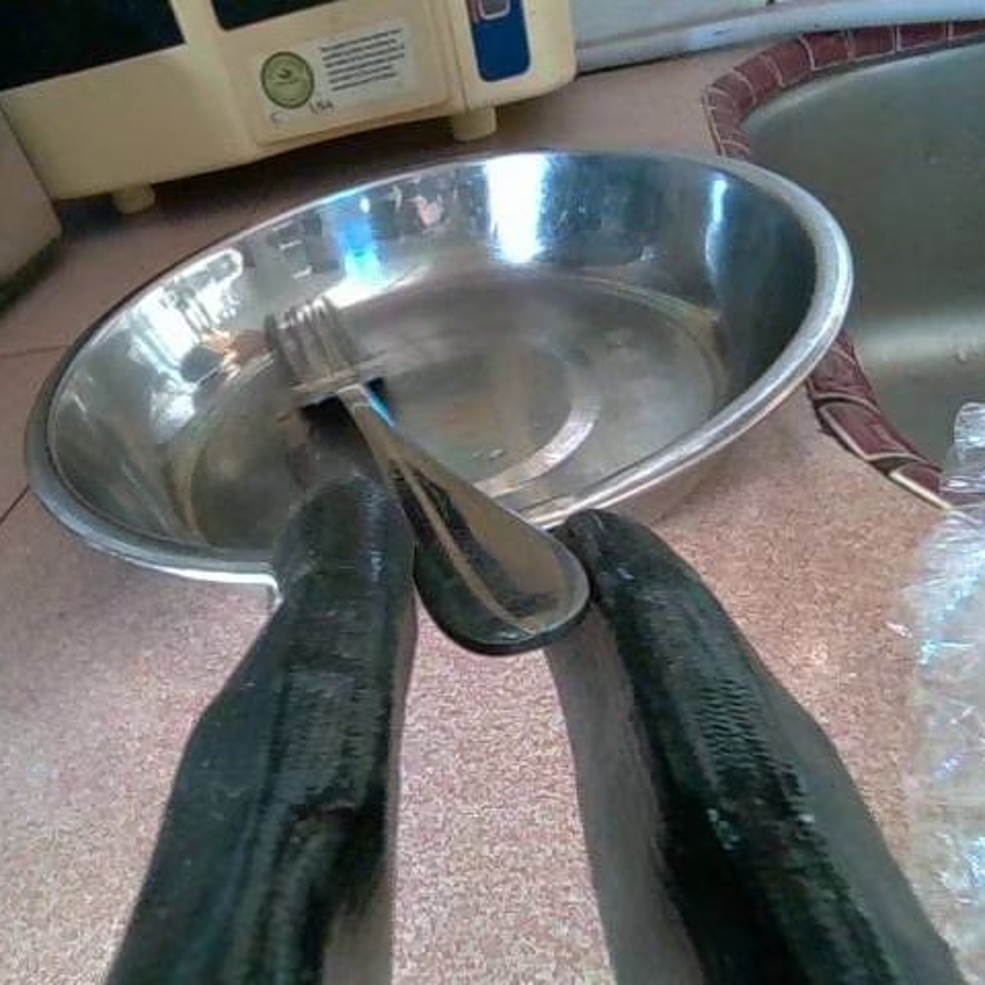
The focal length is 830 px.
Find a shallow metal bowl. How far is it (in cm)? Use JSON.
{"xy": [577, 323], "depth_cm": 20.8}
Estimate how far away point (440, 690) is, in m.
0.137
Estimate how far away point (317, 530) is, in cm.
8.5
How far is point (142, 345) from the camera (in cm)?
20.6
